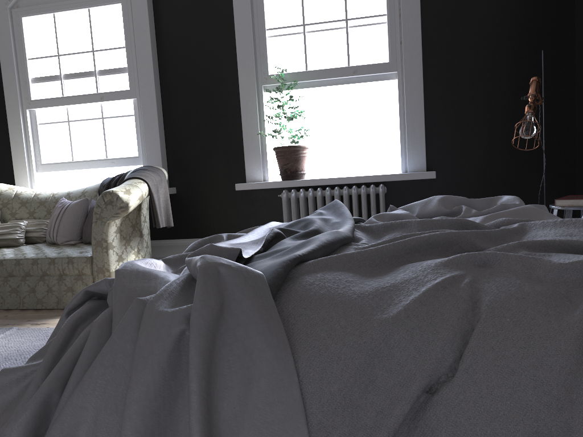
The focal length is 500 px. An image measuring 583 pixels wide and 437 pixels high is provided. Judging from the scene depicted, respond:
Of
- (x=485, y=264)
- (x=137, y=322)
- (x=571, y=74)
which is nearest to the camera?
(x=137, y=322)

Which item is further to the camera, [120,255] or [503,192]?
[503,192]

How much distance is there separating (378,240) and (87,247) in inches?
123

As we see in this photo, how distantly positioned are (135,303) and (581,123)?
15.4 ft

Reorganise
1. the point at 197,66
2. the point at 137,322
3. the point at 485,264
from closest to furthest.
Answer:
the point at 137,322
the point at 485,264
the point at 197,66

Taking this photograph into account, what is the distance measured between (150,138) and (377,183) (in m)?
2.49

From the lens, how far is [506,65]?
4.84 meters

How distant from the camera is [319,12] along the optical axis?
503 centimetres

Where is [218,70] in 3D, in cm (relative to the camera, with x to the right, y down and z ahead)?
(-77, -168, 538)

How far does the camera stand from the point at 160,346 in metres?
1.16

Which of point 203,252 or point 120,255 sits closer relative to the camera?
point 203,252

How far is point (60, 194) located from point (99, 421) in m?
4.64

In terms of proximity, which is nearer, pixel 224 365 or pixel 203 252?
pixel 224 365

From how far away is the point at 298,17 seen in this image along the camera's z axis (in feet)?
16.7

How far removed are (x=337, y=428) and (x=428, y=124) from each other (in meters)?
4.38

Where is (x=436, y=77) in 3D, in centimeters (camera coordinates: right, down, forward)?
(143, -149, 497)

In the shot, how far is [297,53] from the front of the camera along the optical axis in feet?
16.8

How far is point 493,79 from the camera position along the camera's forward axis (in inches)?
192

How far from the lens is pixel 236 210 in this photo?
553cm

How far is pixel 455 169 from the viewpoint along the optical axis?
198 inches

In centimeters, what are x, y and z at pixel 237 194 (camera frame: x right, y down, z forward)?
(-59, -37, 550)

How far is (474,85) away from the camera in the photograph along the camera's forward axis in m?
4.92

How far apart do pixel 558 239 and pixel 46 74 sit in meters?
5.74
